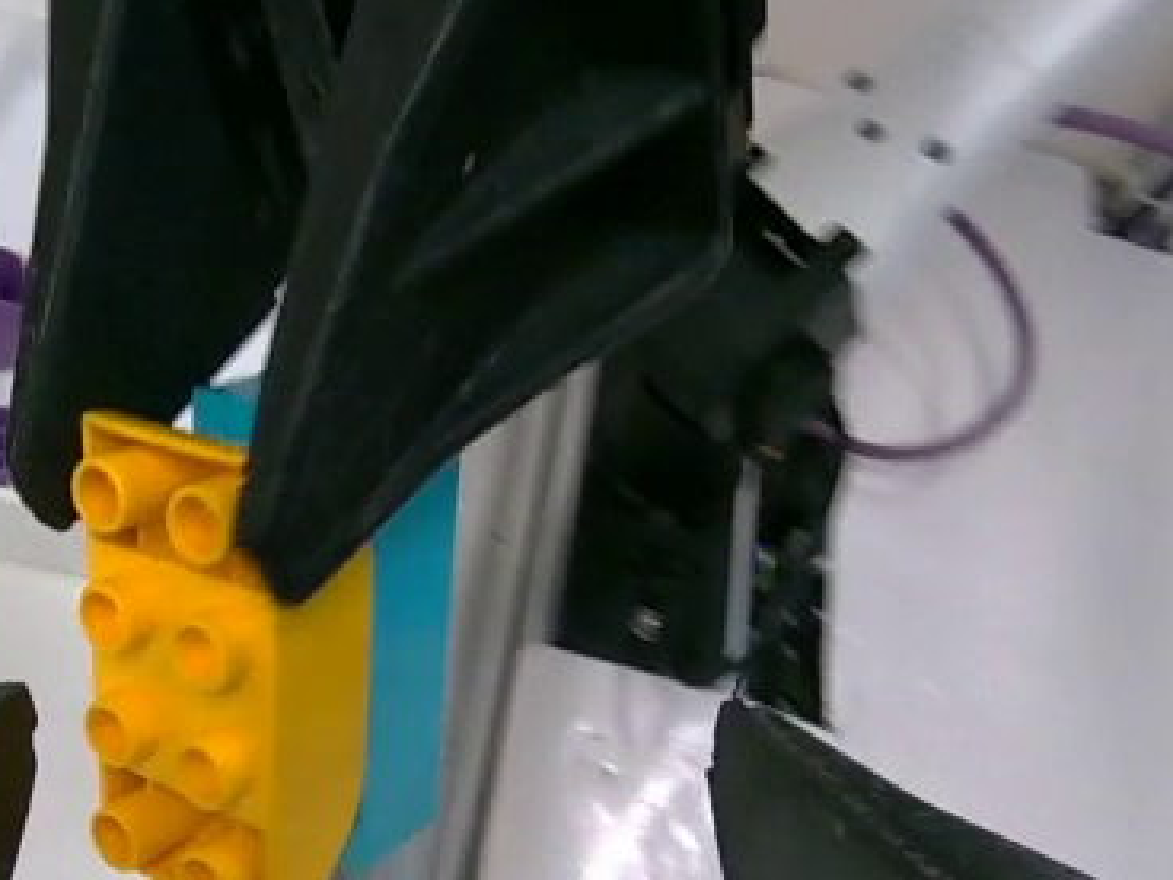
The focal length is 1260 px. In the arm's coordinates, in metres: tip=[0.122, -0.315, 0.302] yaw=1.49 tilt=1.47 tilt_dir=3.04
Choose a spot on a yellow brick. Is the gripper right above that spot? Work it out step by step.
Yellow brick: at (227, 718)
Where the gripper would land: (350, 773)
Error right in the picture ≈ -0.016 m
Error up in the picture ≈ 0.000 m
Picture right, in the arm's axes = (cos(yaw), sin(yaw)) = (cos(1.49), sin(1.49)) = (0.081, 0.997)
Picture up, in the arm's axes = (-sin(yaw), cos(yaw)) = (-0.997, 0.081)
Move = error right × picture right + error up × picture up = -0.016 × (0.081, 0.997) + 0.000 × (-0.997, 0.081) = (-0.001, -0.016) m
New position = tip + move = (0.122, -0.315) + (-0.001, -0.016) = (0.121, -0.331) m
Length of the move = √((-0.001)² + (-0.016)²) = 0.016 m
Lined up (within 0.02 m)? 0.016 < 0.02, so yes
